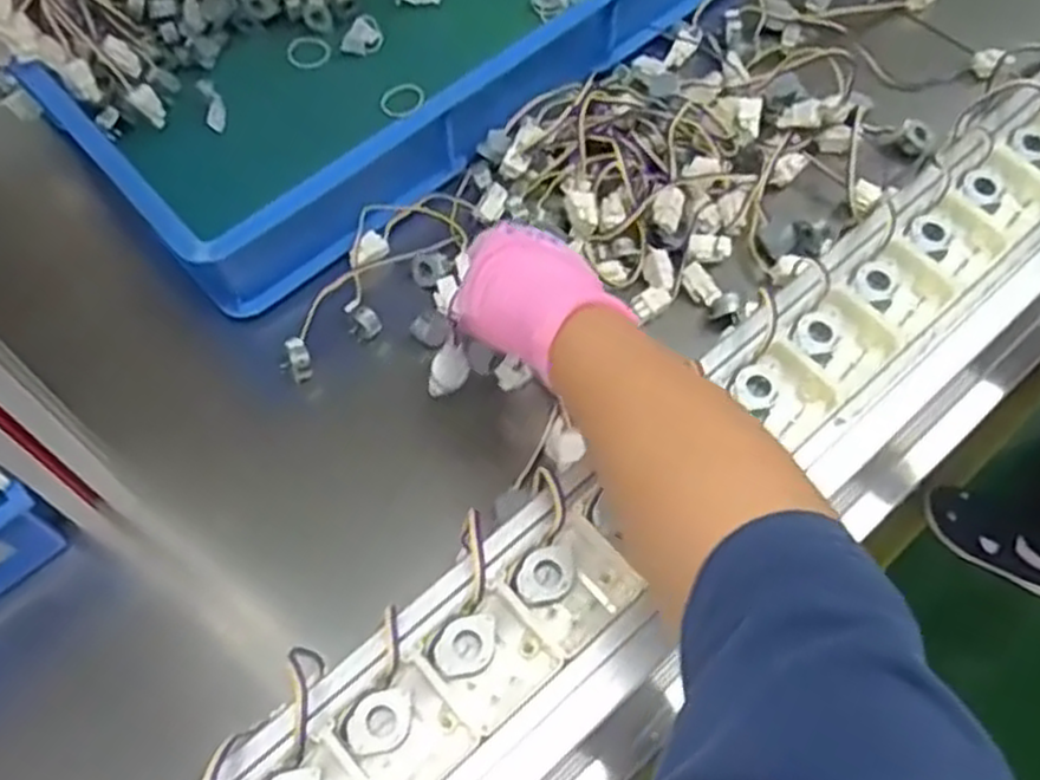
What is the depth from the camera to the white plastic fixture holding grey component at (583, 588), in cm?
43.5
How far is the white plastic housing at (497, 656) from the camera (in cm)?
41.8
